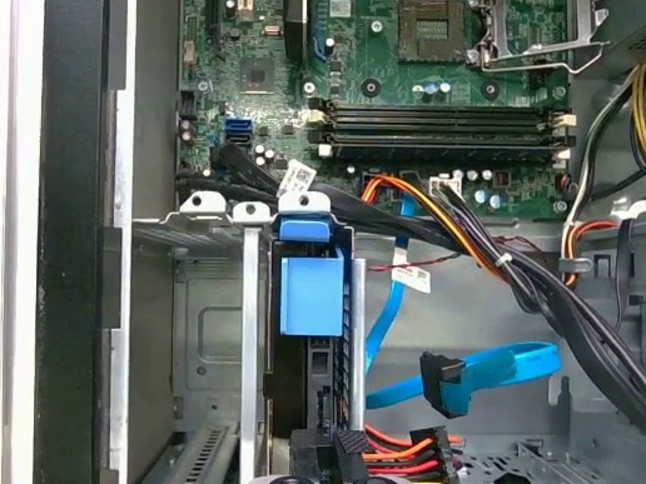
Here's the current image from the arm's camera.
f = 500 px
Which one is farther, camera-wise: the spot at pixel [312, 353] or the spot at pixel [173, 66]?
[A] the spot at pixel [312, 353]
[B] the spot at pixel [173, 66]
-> [B]
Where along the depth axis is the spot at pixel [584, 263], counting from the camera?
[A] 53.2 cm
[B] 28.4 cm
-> [B]
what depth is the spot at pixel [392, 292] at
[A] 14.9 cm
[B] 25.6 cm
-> [B]
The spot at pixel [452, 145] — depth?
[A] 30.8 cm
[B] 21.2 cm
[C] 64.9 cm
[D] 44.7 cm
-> [A]
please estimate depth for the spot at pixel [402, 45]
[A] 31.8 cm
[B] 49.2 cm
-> [A]
